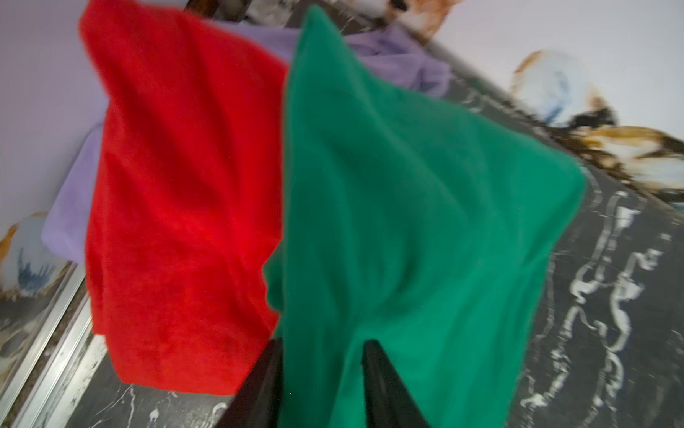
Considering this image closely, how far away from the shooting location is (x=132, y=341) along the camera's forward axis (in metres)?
0.137

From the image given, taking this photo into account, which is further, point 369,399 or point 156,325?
point 156,325

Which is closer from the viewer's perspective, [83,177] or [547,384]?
[83,177]

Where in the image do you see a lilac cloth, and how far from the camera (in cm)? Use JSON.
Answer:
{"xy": [67, 206], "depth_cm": 15.9}

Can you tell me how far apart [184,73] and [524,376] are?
12.24 inches

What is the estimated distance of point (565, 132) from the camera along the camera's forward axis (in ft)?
0.812

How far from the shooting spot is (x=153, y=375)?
0.148 m

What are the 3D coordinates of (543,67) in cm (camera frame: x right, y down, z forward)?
(16.5, -11.3, 22.0)

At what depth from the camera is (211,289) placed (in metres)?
0.143

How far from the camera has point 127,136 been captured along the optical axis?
4.11 inches

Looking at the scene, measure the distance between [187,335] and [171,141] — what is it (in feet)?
0.335

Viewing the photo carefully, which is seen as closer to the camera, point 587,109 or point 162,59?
point 162,59

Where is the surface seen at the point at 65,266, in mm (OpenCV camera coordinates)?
(-224, 40, 194)

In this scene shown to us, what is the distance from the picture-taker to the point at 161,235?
129 millimetres

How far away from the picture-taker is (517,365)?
20.0 centimetres

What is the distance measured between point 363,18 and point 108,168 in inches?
8.34

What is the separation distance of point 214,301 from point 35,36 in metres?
0.167

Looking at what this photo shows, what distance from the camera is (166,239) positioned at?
131mm
